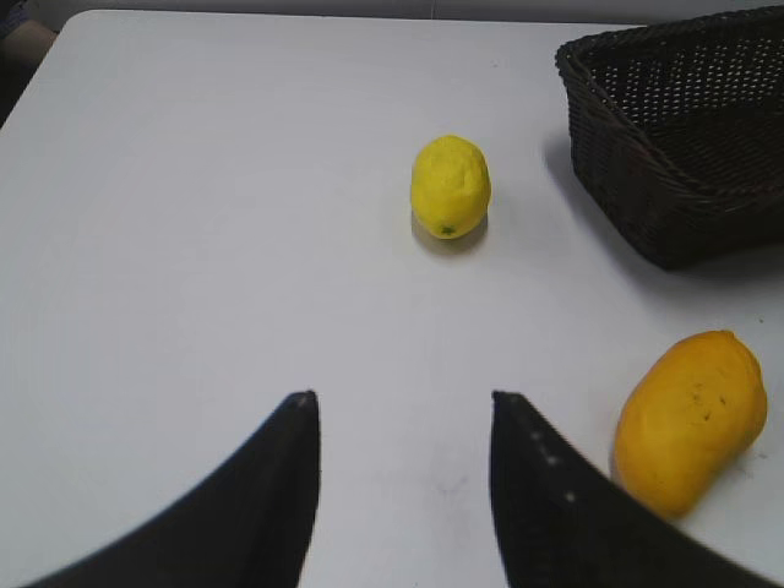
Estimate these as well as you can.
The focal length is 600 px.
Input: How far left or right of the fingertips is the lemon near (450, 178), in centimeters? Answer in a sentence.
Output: The lateral move that lines the hand up with the lemon near (450, 178) is 3.3cm to the right.
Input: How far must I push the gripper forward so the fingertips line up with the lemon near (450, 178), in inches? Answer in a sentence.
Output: In the pointing direction, the distance still to close between the jaws and the lemon near (450, 178) is 11.8in.
